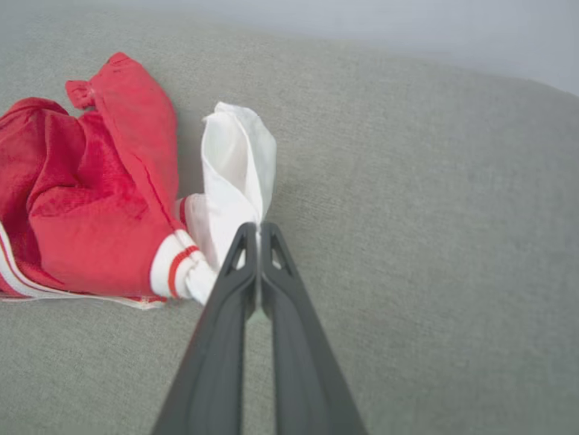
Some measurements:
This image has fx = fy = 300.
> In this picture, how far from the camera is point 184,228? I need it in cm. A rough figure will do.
About 18 cm.
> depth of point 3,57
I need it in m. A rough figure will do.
About 0.33 m.
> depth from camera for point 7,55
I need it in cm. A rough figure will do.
About 33 cm.
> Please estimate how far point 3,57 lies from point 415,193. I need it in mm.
About 524 mm.
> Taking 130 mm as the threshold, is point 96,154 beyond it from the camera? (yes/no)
Yes.
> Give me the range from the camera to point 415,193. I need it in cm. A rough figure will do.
About 26 cm.
